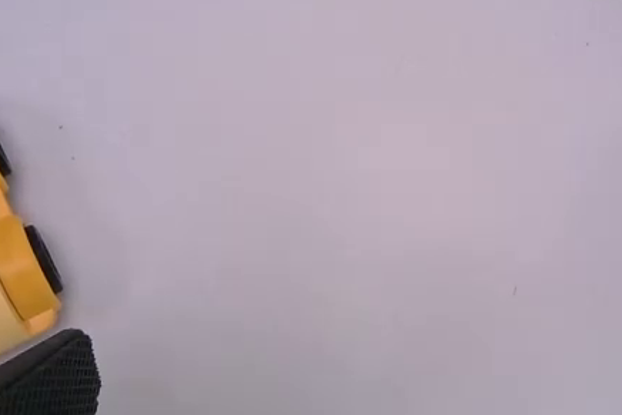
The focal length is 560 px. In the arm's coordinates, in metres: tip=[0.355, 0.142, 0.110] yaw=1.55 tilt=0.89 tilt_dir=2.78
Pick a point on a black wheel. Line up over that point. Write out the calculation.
Black wheel: at (39, 247)
Going straight down, the gripper lands at: (226, 364)
Offset right in the picture ≈ -0.071 m
Offset up in the picture ≈ 0.039 m
Picture right, in the arm's axes = (cos(yaw), sin(yaw)) = (cos(1.55), sin(1.55)) = (0.021, 1.000)
Picture up, in the arm's axes = (-sin(yaw), cos(yaw)) = (-1.000, 0.021)
Move = offset right × picture right + offset up × picture up = -0.071 × (0.021, 1.000) + 0.039 × (-1.000, 0.021) = (-0.040, -0.070) m
Target = tip + move = (0.355, 0.142) + (-0.040, -0.070) = (0.315, 0.072) m
Distance to move = √((-0.040)² + (-0.070)²) = 0.081 m
Lined up to begin with (within 0.02 m)? 0.081 ≥ 0.02, so no
